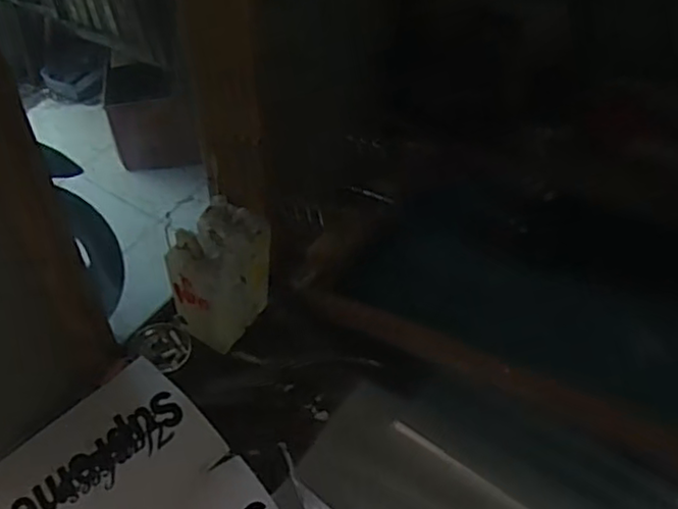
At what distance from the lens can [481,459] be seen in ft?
3.35

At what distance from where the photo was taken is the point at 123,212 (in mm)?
2248

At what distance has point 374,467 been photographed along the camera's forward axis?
3.129 ft

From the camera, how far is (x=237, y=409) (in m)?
1.00

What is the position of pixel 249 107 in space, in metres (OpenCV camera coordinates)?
(-0.151, -0.236, 1.167)

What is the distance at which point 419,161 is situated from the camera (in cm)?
132.8

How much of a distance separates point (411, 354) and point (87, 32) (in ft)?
5.12

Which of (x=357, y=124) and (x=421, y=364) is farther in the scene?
(x=357, y=124)

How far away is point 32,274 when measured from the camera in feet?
2.72

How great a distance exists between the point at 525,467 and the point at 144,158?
168.8cm

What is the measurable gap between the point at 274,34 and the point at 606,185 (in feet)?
2.39

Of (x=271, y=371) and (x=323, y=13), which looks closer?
(x=271, y=371)

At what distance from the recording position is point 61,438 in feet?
3.04

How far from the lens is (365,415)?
3.361 feet

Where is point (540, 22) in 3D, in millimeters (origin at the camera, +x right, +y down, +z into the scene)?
(394, -452, 1519)

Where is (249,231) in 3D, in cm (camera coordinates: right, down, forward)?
(-13.0, -3.1, 98.9)

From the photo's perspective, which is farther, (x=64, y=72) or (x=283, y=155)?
(x=64, y=72)

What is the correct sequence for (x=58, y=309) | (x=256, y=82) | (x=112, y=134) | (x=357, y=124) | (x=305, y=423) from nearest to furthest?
(x=58, y=309) < (x=305, y=423) < (x=256, y=82) < (x=357, y=124) < (x=112, y=134)

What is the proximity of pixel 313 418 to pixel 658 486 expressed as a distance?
472 millimetres

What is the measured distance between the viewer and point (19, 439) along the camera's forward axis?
0.90 m

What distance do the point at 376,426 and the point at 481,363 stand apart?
0.590 feet

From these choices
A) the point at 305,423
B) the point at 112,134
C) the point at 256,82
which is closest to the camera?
the point at 305,423

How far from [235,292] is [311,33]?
49.6 centimetres
